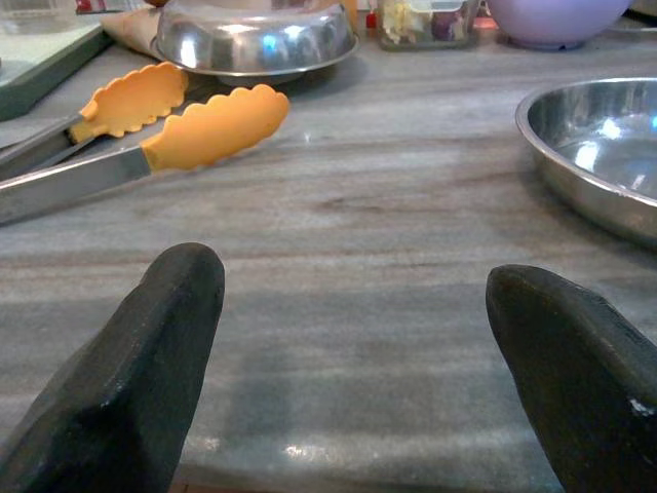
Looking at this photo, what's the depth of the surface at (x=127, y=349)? Looks like 6.0 cm.
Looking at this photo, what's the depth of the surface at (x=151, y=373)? Looks like 6.1 cm.
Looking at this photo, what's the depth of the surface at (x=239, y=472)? Looks like 10.3 cm.
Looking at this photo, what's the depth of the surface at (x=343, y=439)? Looks like 10.7 cm.
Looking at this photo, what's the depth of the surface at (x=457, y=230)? Looks like 17.2 cm.
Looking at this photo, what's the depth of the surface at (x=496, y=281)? Looks like 10.1 cm.
